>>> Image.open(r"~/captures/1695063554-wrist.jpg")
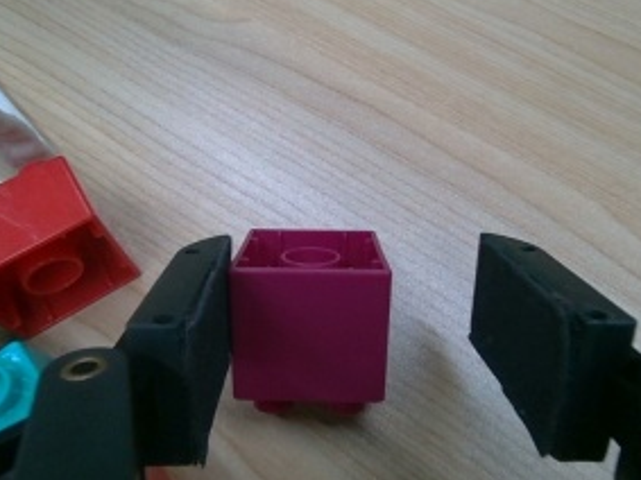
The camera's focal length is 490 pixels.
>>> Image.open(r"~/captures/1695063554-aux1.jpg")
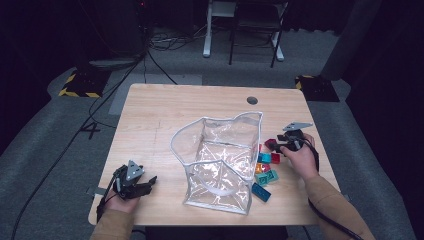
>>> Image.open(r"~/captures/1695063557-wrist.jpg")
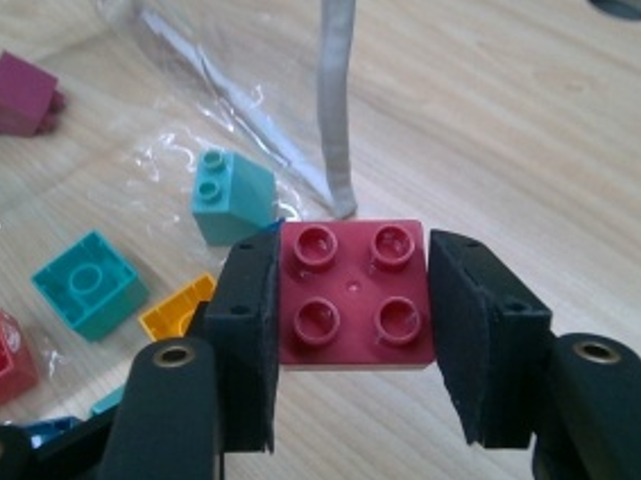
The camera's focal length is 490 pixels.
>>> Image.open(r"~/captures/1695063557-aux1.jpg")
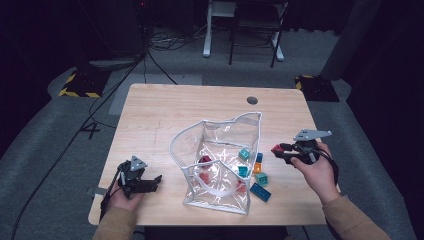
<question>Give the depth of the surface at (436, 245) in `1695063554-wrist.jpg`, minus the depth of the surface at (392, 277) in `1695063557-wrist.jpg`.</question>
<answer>2.1 centimetres</answer>
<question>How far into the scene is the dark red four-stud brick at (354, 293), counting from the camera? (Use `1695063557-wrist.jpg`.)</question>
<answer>10.8 centimetres</answer>
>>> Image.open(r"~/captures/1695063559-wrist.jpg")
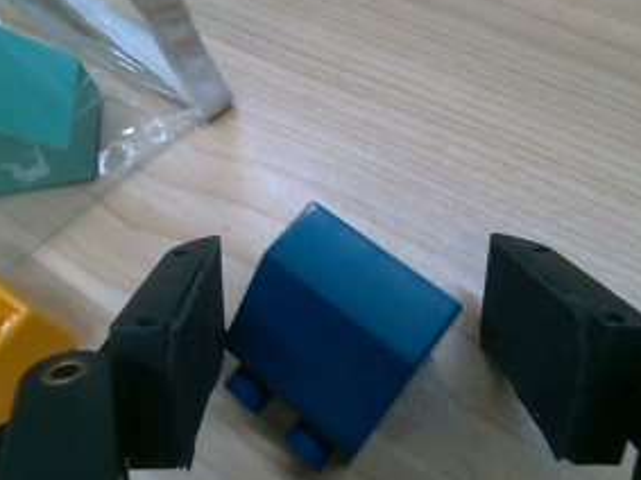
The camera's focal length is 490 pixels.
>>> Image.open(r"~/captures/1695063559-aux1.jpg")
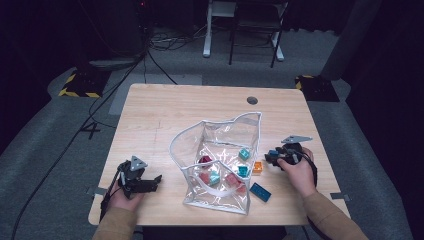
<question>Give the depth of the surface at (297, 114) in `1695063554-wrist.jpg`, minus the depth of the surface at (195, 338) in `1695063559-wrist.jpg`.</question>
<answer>7.8 centimetres</answer>
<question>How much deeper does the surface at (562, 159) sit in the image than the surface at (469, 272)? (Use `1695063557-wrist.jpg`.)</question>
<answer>16.6 centimetres</answer>
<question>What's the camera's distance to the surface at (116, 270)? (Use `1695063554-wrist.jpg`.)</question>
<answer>11.8 centimetres</answer>
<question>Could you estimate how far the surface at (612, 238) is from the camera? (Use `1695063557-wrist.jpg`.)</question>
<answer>22.8 centimetres</answer>
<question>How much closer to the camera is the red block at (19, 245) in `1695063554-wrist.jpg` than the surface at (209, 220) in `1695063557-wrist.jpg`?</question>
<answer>11.0 centimetres</answer>
